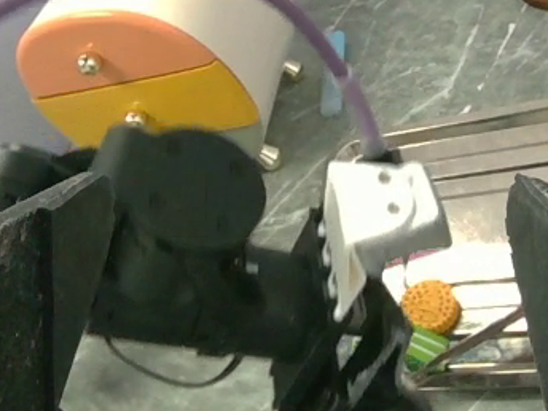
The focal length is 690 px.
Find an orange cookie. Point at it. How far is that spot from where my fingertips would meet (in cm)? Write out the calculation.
Where the fingertips would meet: at (307, 193), depth ≈ 14.9 cm
Orange cookie: at (432, 308), depth ≈ 54.9 cm
Forward = object depth − fingertip depth = 54.9 − 14.9 = 40.0 cm
Right of the fingertips ≈ 8.4 cm
Down from the fingertips ≈ 14.1 cm
Straight-line distance = √(forward² + right² + down²) = √(40.0² + 8.4² + 14.1²) = 43.2 cm
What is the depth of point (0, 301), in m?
0.10
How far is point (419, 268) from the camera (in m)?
0.59
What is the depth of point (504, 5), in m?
0.75
